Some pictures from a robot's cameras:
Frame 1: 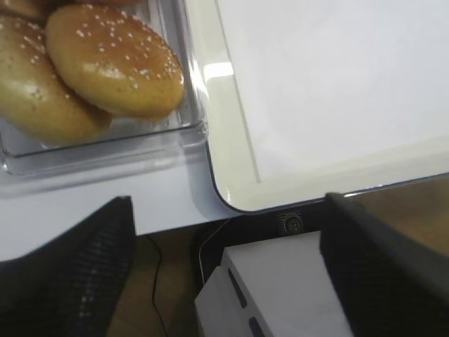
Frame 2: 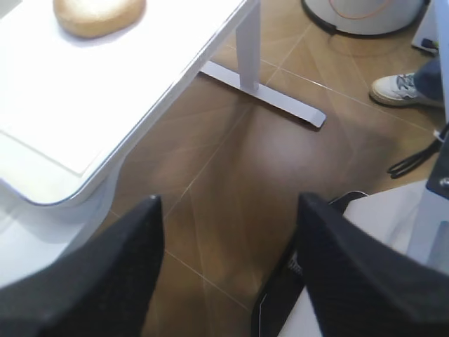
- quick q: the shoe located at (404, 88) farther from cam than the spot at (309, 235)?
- Yes.
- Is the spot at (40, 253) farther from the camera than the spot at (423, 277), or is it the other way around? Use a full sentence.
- Given the spot at (40, 253) and the spot at (423, 277), the farther one from the lens is the spot at (40, 253).
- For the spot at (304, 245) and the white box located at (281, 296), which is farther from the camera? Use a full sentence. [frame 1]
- Comparing the white box located at (281, 296) and the spot at (304, 245), the more distant object is the spot at (304, 245).
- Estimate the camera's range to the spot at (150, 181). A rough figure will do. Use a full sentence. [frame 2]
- The distance from the camera to the spot at (150, 181) comes out to 1250 millimetres.
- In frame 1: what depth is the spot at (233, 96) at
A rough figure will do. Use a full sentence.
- The distance from the camera to the spot at (233, 96) is 286 millimetres.
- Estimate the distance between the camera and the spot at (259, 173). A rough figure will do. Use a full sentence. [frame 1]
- In camera coordinates, the spot at (259, 173) has a depth of 284 millimetres.
